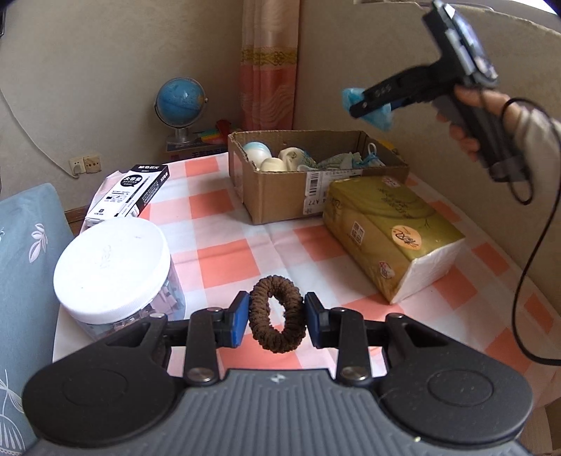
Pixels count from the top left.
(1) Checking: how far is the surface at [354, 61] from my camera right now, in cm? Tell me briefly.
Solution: In this image, the depth of the surface at [354, 61] is roughly 53 centimeters.
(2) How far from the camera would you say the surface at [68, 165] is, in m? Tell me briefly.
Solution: Looking through the camera, the surface at [68, 165] is about 0.95 meters away.
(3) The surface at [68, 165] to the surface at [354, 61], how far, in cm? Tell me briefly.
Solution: The surface at [68, 165] and the surface at [354, 61] are 130 centimeters apart.
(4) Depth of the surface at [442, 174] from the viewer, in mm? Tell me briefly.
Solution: In camera coordinates, the surface at [442, 174] has a depth of 398 millimeters.
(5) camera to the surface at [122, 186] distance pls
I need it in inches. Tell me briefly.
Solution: The camera is separated from the surface at [122, 186] by 13 inches.
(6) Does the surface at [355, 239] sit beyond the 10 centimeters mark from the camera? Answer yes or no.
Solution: Yes.
